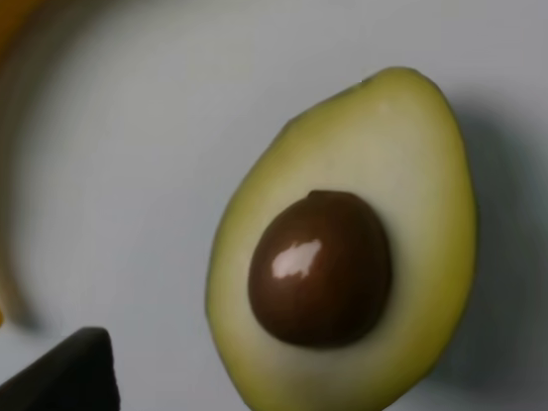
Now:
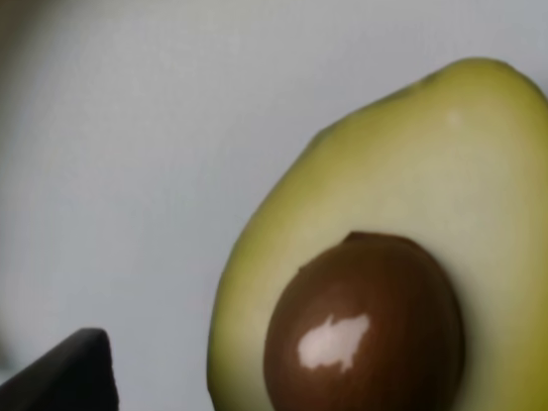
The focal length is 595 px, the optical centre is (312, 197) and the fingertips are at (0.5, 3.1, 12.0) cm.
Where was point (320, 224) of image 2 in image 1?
[289, 187]
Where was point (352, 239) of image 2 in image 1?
[312, 194]
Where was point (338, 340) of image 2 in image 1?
[299, 257]
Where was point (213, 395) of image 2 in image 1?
[209, 318]
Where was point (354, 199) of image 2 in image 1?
[313, 168]
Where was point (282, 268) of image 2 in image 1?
[262, 220]
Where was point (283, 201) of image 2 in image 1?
[262, 173]
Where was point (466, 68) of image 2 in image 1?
[390, 73]
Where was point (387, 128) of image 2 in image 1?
[337, 116]
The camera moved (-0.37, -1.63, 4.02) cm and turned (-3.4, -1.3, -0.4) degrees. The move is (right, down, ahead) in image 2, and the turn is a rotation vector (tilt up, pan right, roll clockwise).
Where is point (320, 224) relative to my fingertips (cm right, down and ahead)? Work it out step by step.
In image 1: (289, 187)
Lens distortion: small
With the camera's turn undone = (289, 187) rotated by (3.4, 1.3, 0.4) degrees = (303, 152)
Parallax in y = 152 − 224 = -72 px
Pixels from centre = 152 − 197 = -45 px
Depth = (focal length × move down − pixels from centre × move ahead) / parallax = (595 × (-1.63) − (-45) × 4.02) / (-72) = (-969.85 − (-180.9)) / (-72) = -788.95 / (-72) = 11.0 cm
Right of the camera = (x − centre x) × depth / focal length = (320 − 312) × 11.0 / 595 = 0.1 cm
Down from the camera = (y − centre y) × depth / focal length = (224 − 197) × 11.0 / 595 = 0.5 cm
From the fingertips = (right, down, depth) − fingertips = (0.1, 0.5, 11.0) − (0.5, 3.1, 12.0) = (-0.4, -2.6, -1.0) cm
Between the fingers? no
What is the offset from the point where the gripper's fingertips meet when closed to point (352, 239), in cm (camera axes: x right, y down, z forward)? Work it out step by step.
In image 1: (312, 194)
Lens distortion: small
With the camera's turn undone = (312, 194) rotated by (3.4, 1.3, 0.4) degrees = (326, 159)
Parallax in y = 159 − 239 = -80 px
Pixels from centre = 159 − 197 = -38 px
Depth = (focal length × move down − pixels from centre × move ahead) / parallax = (595 × (-1.63) − (-38) × 4.02) / (-80) = (-969.85 − (-152.76)) / (-80) = -817.09 / (-80) = 10.2 cm
Right of the camera = (x − centre x) × depth / focal length = (352 − 312) × 10.2 / 595 = 0.7 cm
Down from the camera = (y − centre y) × depth / focal length = (239 − 197) × 10.2 / 595 = 0.7 cm
From the fingertips = (right, down, depth) − fingertips = (0.7, 0.7, 10.2) − (0.5, 3.1, 12.0) = (0.2, -2.4, -1.8) cm
Between the fingers? no
